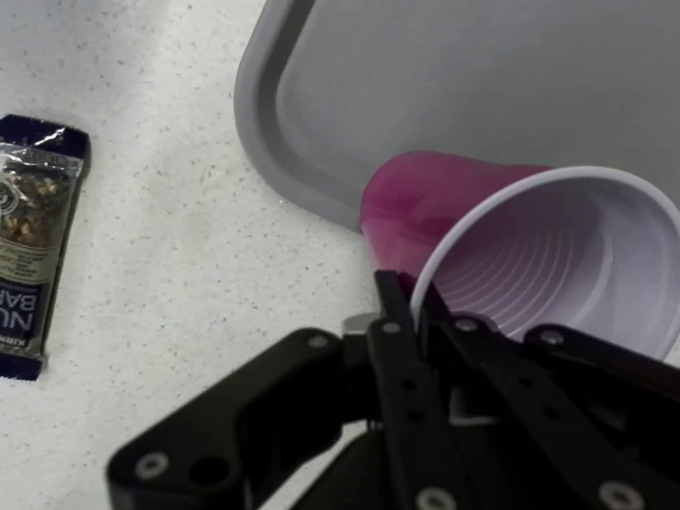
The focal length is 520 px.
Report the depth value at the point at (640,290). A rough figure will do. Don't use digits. Eighteen centimetres.
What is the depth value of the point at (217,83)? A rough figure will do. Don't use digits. Twenty-seven centimetres.
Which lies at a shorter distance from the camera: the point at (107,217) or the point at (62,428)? The point at (107,217).
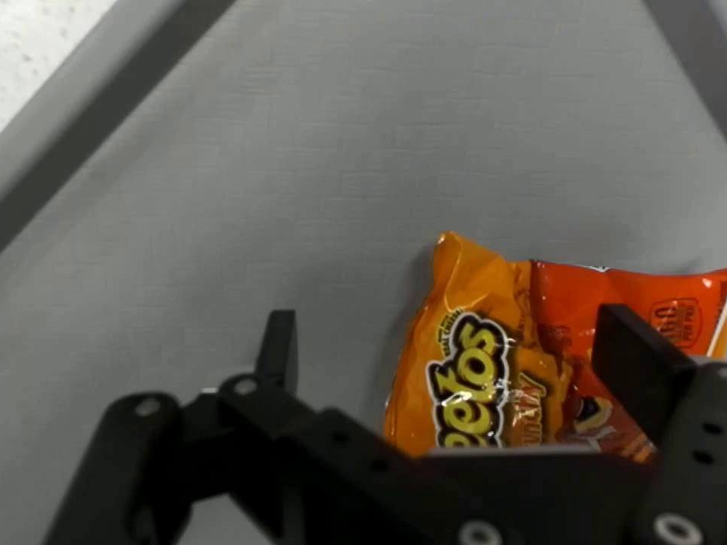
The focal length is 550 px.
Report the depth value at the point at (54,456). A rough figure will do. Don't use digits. Twenty-one centimetres.
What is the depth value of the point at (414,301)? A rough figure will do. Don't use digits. Twenty-one centimetres.
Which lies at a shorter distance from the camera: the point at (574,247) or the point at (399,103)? The point at (399,103).
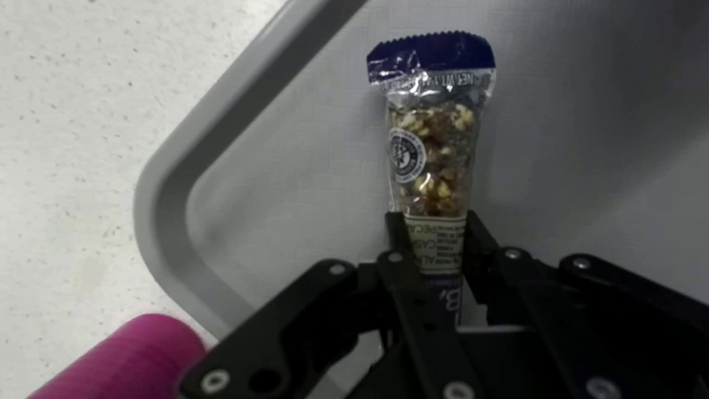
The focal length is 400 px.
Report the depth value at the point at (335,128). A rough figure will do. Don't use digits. Nineteen centimetres.
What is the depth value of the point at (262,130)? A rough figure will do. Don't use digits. Nineteen centimetres.
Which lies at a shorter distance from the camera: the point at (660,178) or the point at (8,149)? The point at (660,178).
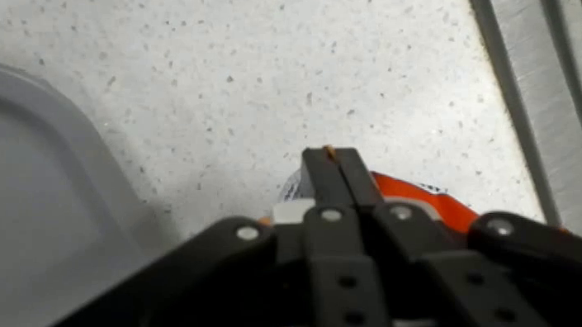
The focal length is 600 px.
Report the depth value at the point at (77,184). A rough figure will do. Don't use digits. Twenty-four centimetres.
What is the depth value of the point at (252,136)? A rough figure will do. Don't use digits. Twenty-five centimetres.
